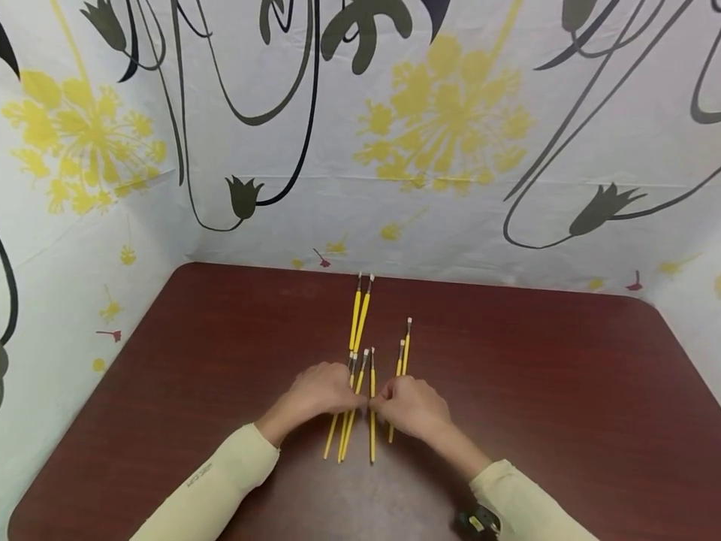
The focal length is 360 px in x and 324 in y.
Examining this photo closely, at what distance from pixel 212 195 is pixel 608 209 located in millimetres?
672

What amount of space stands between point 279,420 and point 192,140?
515 mm

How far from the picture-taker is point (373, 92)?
0.507m

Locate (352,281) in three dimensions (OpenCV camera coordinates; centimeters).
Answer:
(-1.9, 2.7, 79.0)

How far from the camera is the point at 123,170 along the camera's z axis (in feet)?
1.862

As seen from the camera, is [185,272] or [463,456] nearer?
[463,456]

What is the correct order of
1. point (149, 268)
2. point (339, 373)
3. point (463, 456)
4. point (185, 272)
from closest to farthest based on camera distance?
point (463, 456)
point (339, 373)
point (149, 268)
point (185, 272)

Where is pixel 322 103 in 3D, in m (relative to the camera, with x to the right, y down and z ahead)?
(-0.057, -0.271, 0.520)

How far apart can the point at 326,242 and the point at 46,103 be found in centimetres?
50.5

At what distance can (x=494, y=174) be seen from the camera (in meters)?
0.596

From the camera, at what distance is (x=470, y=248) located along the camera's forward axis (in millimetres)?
721

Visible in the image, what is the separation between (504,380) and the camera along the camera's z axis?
63.7 cm

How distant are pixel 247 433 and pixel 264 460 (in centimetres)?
3.9

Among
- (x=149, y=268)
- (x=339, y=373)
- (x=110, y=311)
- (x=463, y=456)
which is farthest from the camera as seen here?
(x=149, y=268)

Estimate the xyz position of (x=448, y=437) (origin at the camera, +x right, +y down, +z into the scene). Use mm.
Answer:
(105, 225, 457)

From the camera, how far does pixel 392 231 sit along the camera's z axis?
70.3 centimetres

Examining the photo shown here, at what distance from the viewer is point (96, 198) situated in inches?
21.67

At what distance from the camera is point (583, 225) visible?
2.183 feet

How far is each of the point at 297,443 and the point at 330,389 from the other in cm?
12.4

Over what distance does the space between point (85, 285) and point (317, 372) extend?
0.418 m

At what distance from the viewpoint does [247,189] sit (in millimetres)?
633

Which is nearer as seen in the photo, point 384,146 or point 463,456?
point 463,456

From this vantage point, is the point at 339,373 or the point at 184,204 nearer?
the point at 339,373
